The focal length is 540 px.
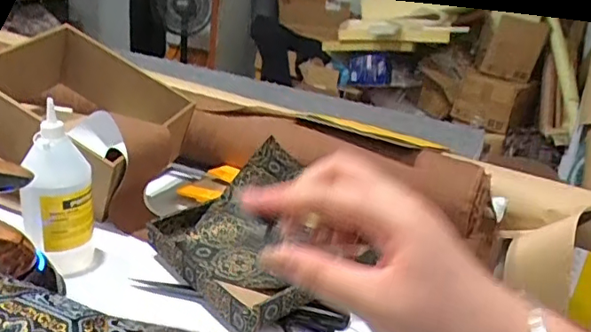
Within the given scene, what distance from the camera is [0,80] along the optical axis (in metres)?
1.037

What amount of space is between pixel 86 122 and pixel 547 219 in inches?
27.70

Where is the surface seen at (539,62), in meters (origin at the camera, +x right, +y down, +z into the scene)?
(0.887, -0.375, 1.941)

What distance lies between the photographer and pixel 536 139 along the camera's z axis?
2.164m

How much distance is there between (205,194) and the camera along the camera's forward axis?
802 millimetres

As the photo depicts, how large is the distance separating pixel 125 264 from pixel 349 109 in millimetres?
823

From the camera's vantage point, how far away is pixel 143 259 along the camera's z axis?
26.42 inches

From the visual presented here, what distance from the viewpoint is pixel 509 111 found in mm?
2200

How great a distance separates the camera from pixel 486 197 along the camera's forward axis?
2.562 feet

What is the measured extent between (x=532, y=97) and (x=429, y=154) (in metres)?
1.484

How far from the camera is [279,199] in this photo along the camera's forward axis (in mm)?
303

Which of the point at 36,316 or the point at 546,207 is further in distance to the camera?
the point at 546,207

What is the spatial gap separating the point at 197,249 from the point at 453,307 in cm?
43.1

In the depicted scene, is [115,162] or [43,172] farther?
[115,162]

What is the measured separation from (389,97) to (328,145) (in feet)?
5.649

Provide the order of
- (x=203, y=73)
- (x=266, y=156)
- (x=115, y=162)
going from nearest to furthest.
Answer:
(x=115, y=162)
(x=266, y=156)
(x=203, y=73)

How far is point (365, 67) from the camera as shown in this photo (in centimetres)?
236.5

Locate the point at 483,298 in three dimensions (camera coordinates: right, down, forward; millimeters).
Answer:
(100, 71, 286)

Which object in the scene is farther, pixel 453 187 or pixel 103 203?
pixel 453 187

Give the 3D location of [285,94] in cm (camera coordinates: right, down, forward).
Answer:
(-2.9, -20.4, 153.2)

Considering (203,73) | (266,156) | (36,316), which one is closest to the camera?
(36,316)

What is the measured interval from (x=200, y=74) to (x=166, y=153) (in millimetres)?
941

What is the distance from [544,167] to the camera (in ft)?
7.286
